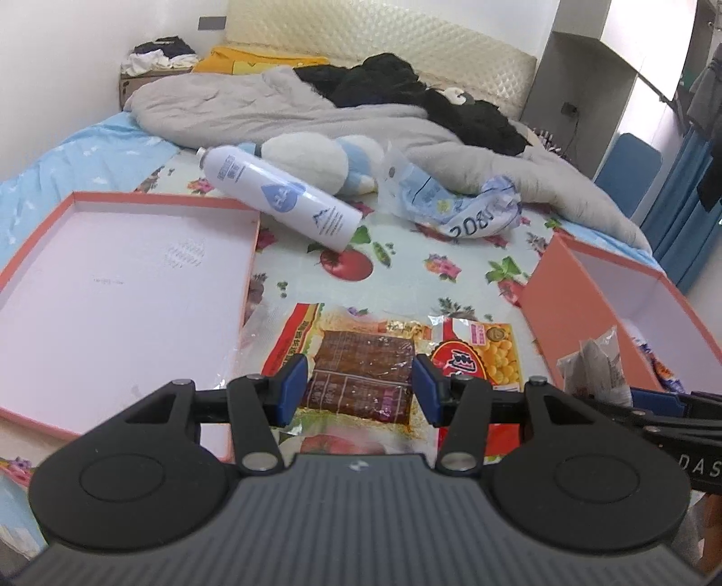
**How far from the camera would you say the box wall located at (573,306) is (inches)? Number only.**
12.8

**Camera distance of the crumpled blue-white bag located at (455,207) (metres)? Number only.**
0.546

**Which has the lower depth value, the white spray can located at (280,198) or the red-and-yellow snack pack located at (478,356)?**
red-and-yellow snack pack

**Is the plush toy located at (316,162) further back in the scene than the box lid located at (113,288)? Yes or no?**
Yes.

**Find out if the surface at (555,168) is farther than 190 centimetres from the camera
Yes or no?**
No.

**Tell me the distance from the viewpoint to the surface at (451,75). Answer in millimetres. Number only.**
1591

